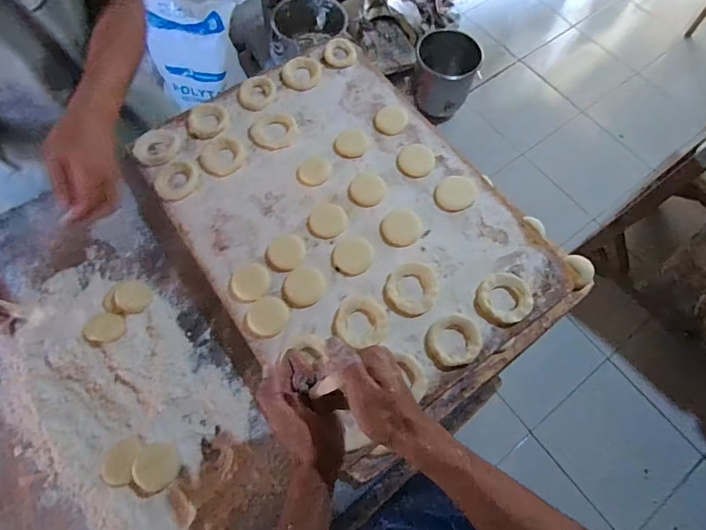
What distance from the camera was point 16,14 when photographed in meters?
0.545

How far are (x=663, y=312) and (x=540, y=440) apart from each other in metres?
0.636

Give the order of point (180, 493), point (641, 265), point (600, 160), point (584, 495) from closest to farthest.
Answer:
point (180, 493), point (584, 495), point (641, 265), point (600, 160)

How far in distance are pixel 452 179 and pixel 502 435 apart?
1149 millimetres

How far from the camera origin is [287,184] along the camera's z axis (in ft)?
2.070

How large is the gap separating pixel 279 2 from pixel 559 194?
1.353 meters

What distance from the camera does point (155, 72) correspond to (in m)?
1.541

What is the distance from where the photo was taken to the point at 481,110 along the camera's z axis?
72.49 inches

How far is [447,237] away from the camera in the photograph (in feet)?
1.968

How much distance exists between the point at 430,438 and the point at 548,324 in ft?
0.936

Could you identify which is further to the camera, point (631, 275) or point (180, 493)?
point (631, 275)

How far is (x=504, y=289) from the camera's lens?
0.573 m

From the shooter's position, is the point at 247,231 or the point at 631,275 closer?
the point at 247,231

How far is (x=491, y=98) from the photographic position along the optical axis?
186.0cm

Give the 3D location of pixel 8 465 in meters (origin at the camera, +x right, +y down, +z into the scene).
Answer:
(-0.425, 0.247, 0.521)

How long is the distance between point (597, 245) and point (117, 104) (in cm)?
145.1

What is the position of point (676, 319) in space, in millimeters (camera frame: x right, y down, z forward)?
(1127, 190, 1471)

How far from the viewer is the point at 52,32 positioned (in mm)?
576

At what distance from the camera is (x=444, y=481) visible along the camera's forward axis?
0.369 metres

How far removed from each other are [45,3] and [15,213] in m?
0.299

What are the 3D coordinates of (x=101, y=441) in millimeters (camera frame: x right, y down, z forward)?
(-314, 219, 526)

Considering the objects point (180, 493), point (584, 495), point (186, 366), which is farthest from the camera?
point (584, 495)
